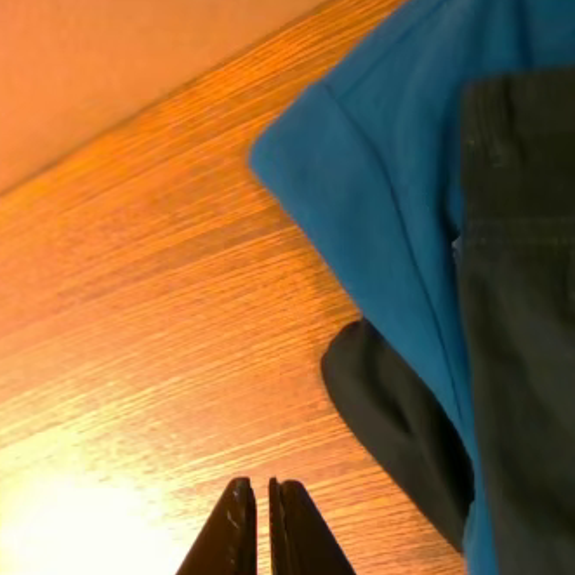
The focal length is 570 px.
* **forward distance from the jaw tips along the gripper's axis to the dark cloth seen at column 393, row 414:** 11.9 centimeters
* **forward distance from the jaw tips along the gripper's axis to the light-blue cloth seen at column 355, row 155:** 19.3 centimeters
* **TCP lateral offset to the dark cloth seen at column 393, row 414:** right 4.8 centimeters
* **the light-blue cloth seen at column 355, row 155 left or right of hand:** right
